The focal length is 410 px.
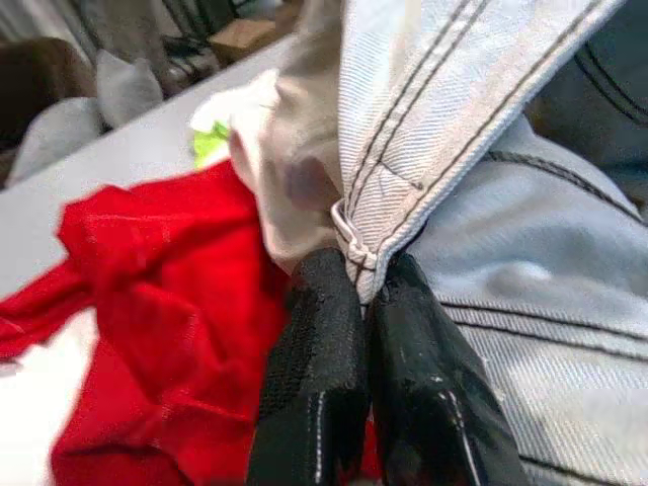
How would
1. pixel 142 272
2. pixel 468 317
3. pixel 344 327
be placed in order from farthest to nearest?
pixel 142 272 → pixel 468 317 → pixel 344 327

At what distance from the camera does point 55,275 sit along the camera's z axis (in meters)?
0.261

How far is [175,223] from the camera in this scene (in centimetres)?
19.4

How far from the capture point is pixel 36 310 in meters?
0.254

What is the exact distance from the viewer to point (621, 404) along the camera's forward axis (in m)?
0.071

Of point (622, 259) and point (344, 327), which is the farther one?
point (622, 259)

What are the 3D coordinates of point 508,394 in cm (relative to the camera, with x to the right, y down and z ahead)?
(3.6, 2.9, 7.8)

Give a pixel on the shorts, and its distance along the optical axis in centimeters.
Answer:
[476, 122], 8.0 centimeters

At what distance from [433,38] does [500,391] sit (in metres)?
0.077

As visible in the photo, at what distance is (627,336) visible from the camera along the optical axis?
3.19 inches

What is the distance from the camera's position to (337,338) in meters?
0.064

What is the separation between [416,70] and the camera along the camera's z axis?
9.1cm

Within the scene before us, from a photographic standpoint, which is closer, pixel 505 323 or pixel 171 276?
pixel 505 323

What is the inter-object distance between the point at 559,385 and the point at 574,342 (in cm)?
1.1

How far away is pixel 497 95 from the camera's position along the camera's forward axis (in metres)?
0.079

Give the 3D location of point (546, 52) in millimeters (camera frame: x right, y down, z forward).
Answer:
(41, -35, 75)

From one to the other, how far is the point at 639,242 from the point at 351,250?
77 mm

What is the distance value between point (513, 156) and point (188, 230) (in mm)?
142
